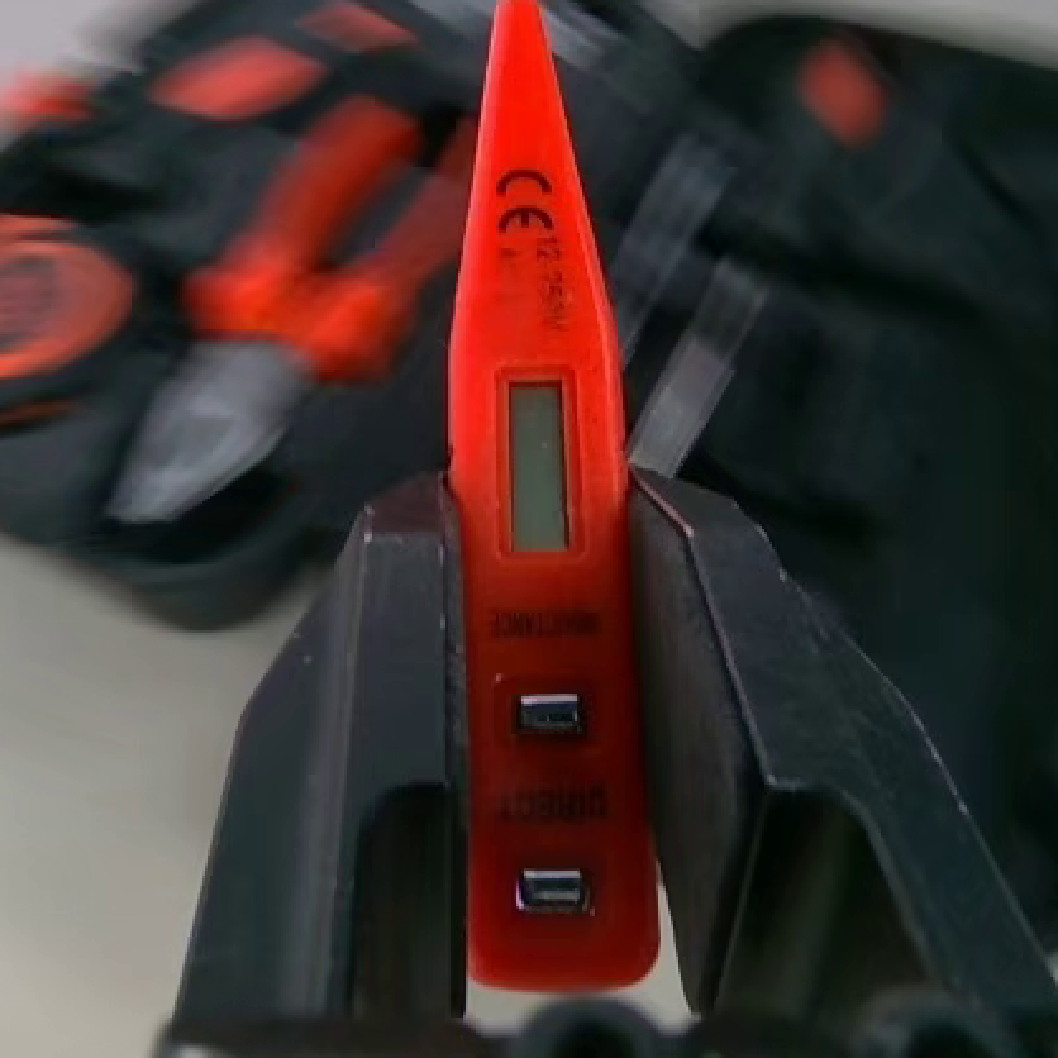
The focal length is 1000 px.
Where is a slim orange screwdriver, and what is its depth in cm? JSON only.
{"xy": [535, 411], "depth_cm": 9.3}
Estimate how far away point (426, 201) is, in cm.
25.6
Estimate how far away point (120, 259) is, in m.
0.23
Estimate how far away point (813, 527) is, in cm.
20.1
